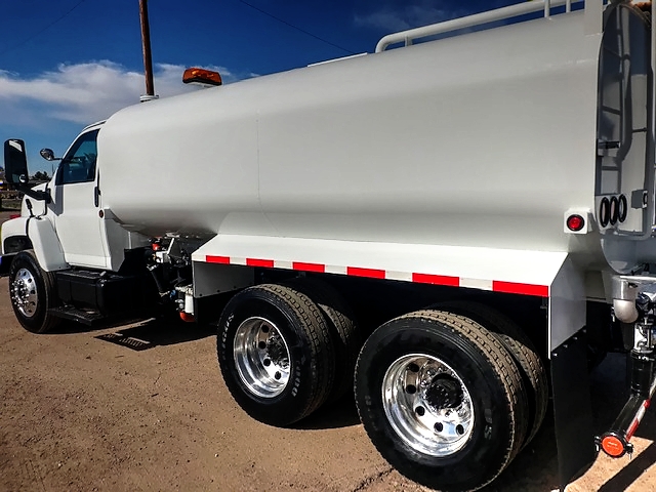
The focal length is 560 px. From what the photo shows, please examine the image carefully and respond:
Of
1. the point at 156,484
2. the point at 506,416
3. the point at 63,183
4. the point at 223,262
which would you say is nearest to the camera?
the point at 506,416

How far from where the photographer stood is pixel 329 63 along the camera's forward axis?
13.3ft

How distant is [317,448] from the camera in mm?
3973

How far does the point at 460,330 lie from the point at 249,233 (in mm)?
2067

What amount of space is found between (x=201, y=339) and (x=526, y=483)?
427cm

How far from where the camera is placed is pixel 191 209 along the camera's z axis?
488 centimetres

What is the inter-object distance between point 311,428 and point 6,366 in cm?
365

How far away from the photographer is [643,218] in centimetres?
329

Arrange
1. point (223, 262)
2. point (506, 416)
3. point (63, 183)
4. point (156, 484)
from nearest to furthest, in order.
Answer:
point (506, 416) → point (156, 484) → point (223, 262) → point (63, 183)

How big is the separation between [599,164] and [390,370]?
1676mm

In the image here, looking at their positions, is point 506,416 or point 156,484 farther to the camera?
point 156,484

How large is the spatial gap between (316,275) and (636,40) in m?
2.63

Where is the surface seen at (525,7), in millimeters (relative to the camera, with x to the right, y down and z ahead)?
(1208, -1459, 3453)

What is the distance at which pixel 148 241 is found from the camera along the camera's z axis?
6449 mm

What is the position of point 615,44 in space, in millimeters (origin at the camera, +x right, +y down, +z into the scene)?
(1523, -1067, 2988)

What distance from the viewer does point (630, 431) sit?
2904 mm

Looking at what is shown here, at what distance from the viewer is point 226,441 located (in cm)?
411

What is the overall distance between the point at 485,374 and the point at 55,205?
5.80 m

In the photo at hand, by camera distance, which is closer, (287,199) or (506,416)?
(506,416)

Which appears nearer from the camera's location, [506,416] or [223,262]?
[506,416]

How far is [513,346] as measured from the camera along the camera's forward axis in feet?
10.6

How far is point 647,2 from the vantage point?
3332mm

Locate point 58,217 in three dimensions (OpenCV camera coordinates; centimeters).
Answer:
(-327, -34, 686)
